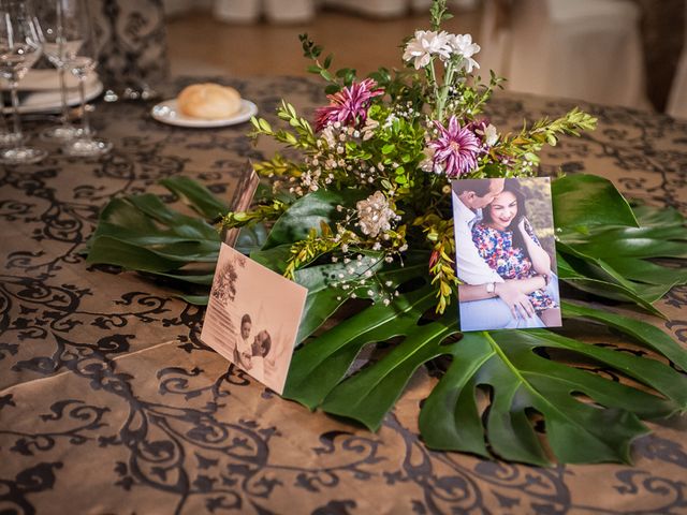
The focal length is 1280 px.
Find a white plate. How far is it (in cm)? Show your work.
Pixel: (184, 120)
Edge pixels: (150, 113), (254, 114)
Apparent size = sqrt((254 - 150)^2 + (114 - 113)^2) = 104 px
Physical size: about 15.9 cm
Distance from the camera = focal length * physical size / apparent size = 1280 * 15.9 / 104 = 195.7 cm
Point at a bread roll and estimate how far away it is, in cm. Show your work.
Pixel: (208, 101)
Edge pixels: (176, 100), (239, 102)
Apparent size = sqrt((239 - 176)^2 + (102 - 100)^2) = 63 px
Physical size: about 9.6 cm
Distance from the camera = focal length * physical size / apparent size = 1280 * 9.6 / 63 = 195.0 cm
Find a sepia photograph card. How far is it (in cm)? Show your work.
Pixel: (253, 318)
Edge pixels: (229, 246), (278, 393)
Apparent size = sqrt((278 - 229)^2 + (393 - 246)^2) = 155 px
Physical size: about 14.8 cm
Distance from the camera = focal length * physical size / apparent size = 1280 * 14.8 / 155 = 122.2 cm
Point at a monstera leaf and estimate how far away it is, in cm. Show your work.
Pixel: (167, 237)
Edge pixels: (94, 233), (262, 241)
Apparent size = sqrt((262 - 94)^2 + (241 - 233)^2) = 168 px
Physical size: about 19.2 cm
Distance from the camera = focal length * physical size / apparent size = 1280 * 19.2 / 168 = 146.3 cm
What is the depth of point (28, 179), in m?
1.71
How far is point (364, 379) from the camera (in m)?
1.21
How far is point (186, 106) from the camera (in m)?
1.94
